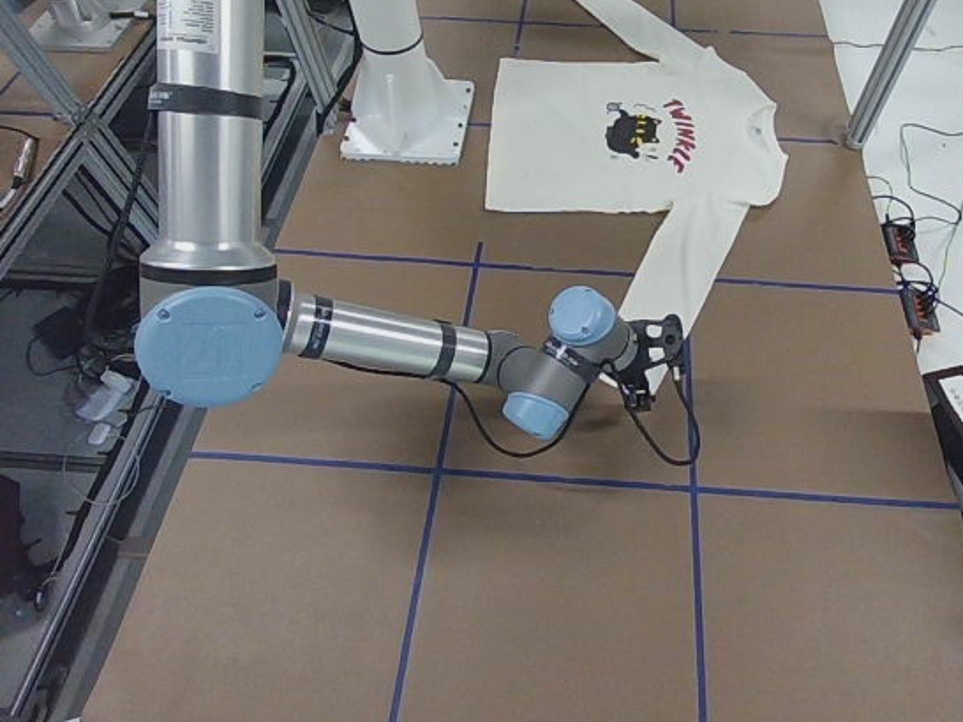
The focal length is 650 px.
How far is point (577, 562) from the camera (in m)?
0.948
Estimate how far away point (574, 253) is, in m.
1.270
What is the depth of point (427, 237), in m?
1.294
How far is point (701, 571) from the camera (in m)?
0.940
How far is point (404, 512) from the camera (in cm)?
98.6
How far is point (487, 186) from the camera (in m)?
1.373
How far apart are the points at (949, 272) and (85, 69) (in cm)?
209.6
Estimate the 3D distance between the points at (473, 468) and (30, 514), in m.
1.441
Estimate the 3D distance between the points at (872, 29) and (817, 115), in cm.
58.7
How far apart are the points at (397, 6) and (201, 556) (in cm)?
97.1
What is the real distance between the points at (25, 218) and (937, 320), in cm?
190.3
